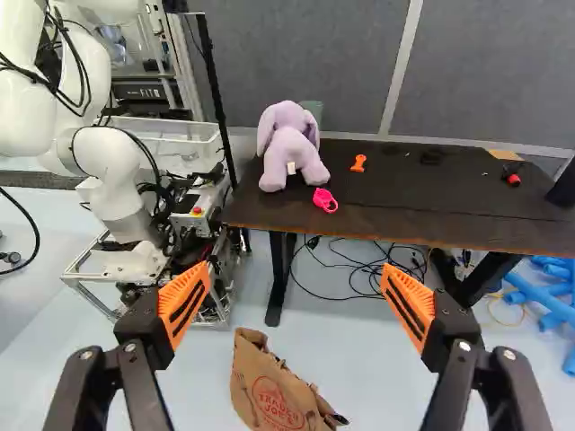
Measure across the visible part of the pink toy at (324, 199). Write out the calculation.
Actual span ~ 7.6 cm
Edges: (314, 193), (337, 208)
Span in pixels = sqrt((337 - 314)**2 + (208 - 193)**2) = 27 px
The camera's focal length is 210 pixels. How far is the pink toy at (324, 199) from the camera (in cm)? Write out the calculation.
Depth = focal length * actual span / span in pixels = 210 * 7.6 / 27 = 59.1 cm
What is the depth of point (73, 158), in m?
0.46
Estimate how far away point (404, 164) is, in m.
0.79
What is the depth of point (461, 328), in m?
0.11
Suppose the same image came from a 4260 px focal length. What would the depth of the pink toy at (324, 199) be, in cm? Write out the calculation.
Depth = focal length * actual span / span in pixels = 4260 * 7.6 / 27 = 1199.1 cm
